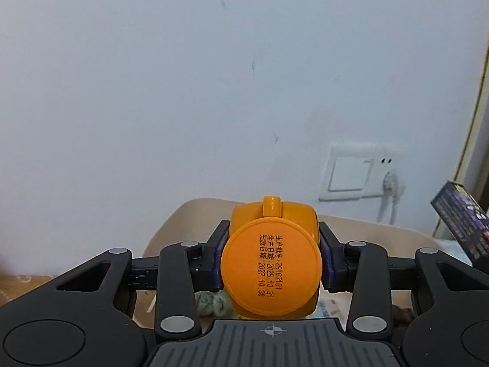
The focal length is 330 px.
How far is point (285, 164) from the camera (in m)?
0.423
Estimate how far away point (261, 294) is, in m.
0.101
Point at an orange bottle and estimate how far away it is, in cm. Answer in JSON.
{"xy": [271, 269], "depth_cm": 10.2}
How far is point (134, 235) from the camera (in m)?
0.358
